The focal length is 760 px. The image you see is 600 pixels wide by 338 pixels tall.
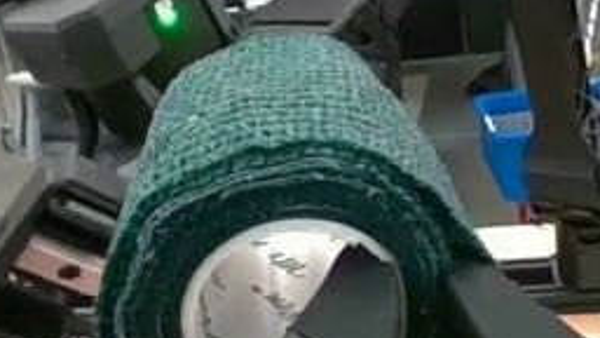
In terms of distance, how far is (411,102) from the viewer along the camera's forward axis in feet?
10.880

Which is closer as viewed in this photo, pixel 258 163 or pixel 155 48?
pixel 258 163

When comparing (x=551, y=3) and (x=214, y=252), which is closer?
(x=214, y=252)

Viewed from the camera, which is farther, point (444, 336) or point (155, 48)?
point (155, 48)

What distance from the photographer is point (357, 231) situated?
9.5 cm

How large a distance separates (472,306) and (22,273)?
167mm

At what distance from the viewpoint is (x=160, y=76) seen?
0.279m

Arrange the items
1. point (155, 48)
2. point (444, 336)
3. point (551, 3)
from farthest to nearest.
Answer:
point (551, 3) > point (155, 48) > point (444, 336)

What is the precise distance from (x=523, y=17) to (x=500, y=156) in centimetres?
147.0

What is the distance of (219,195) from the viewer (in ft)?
0.313

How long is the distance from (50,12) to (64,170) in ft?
0.289

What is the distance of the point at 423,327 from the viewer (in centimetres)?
9.8

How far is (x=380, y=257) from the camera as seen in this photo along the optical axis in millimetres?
97

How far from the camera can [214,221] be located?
0.318ft

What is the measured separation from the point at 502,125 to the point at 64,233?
1.949 m

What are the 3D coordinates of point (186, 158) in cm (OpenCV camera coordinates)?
(-1.5, -0.1, 10.1)

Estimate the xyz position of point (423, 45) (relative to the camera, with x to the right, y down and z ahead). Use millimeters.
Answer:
(581, -579, 3508)

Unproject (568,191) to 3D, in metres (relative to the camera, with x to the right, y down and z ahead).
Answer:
(0.224, 0.018, 0.618)

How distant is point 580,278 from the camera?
0.642 metres

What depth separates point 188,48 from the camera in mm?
281

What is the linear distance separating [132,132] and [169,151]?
18.7 cm

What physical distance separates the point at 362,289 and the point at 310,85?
0.036 m

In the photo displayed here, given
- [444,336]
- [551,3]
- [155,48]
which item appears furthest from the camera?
[551,3]
